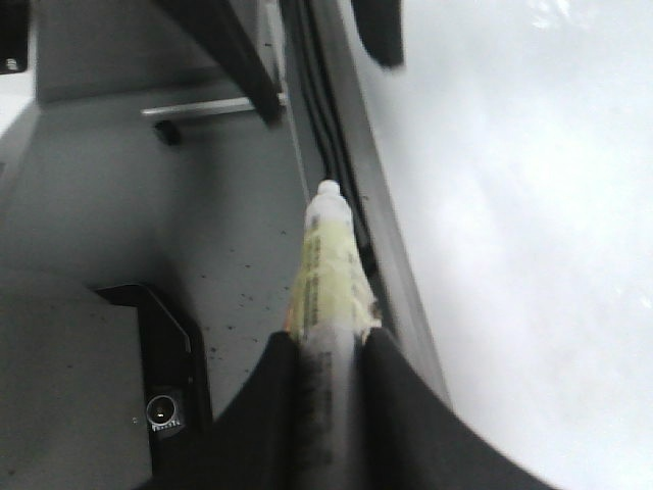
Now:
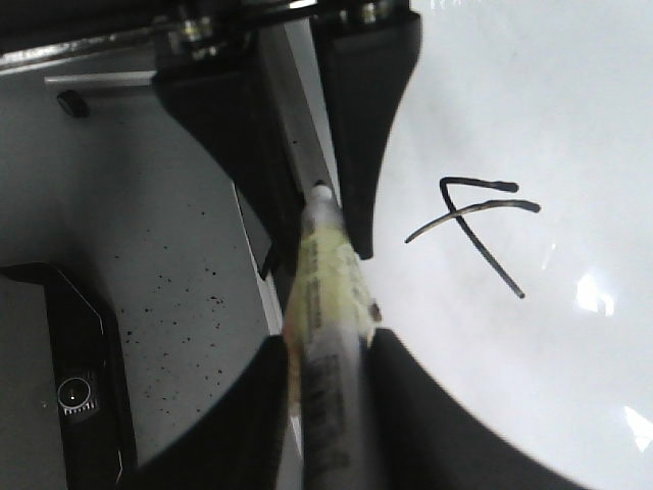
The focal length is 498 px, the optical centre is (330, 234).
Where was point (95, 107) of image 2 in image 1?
[187, 135]
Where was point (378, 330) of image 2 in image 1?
on the gripper
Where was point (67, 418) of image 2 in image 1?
[156, 434]
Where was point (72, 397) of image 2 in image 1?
[160, 414]
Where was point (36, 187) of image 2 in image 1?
[133, 211]
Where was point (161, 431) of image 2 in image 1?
hidden
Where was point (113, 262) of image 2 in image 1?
[200, 282]
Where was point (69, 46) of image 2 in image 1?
moved
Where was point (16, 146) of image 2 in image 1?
[117, 173]
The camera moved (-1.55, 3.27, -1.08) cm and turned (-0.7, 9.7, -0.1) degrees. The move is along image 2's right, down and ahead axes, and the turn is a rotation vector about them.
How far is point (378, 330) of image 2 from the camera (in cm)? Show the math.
Match in image 1: it moves with the camera, so can't triangulate
Depth by eye ≈ 11.9 cm
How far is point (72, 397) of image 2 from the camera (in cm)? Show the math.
Match in image 1: (160, 414)
Lens distortion: small
Without the rotation = (160, 414) rotated by (0.7, -9.7, 0.1) degrees = (60, 420)
Disparity in y = 420 − 397 = 23 px
Pixels from centre = 420 − 234 = 186 px
Depth = (focal length × move down − pixels from centre × move ahead) ÷ disparity = (498 × 3.27 − 186 × (-1.08)) ÷ 23 = (1628.46 − (-200.88)) ÷ 23 = 1829.34 ÷ 23 = 79.5 cm
